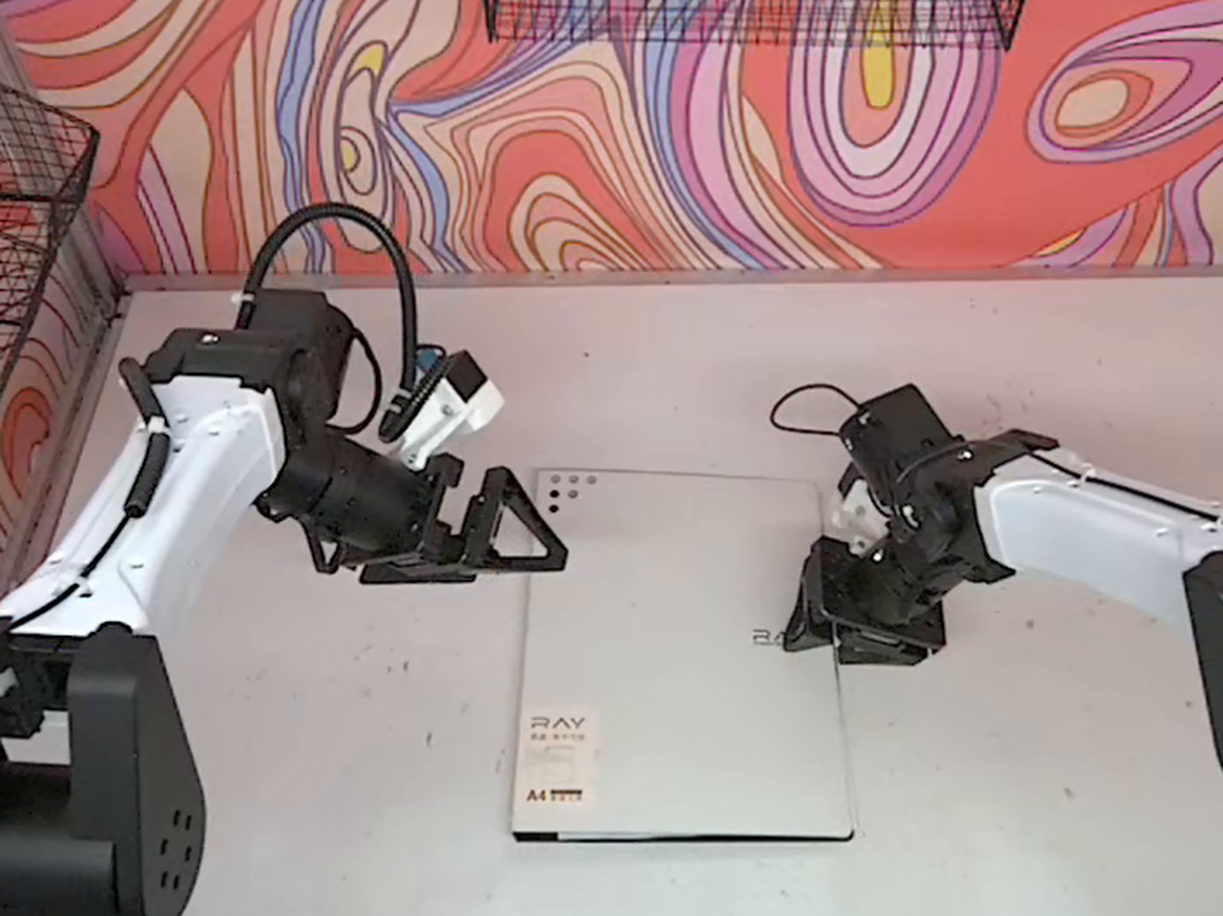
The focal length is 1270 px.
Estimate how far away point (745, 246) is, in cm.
126.7
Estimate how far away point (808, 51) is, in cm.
110.8
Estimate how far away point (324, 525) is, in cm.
74.8
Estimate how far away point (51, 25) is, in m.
1.048
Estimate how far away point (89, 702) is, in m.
0.468
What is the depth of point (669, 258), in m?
1.271
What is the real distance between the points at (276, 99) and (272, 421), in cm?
58.2
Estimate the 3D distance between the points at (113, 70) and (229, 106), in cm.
9.8
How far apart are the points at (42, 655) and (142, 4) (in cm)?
71.4
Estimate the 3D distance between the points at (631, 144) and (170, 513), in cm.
71.2
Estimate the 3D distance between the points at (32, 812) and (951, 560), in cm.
54.2
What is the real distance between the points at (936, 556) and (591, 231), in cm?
58.2
